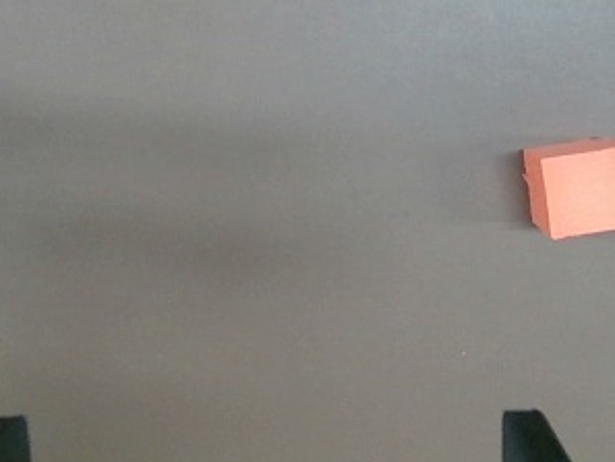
Q1. What depth does the camera see the surface at <9, 349> at, in inches? Return JSON.
A1. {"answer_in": 26.7}

Q2. Say the depth of the surface at <71, 438>. (Unit: inches) Return JSON.
A2. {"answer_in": 27.3}

Q3. Give the pixel coordinates of the orange block. Return JSON.
A3. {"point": [582, 187]}

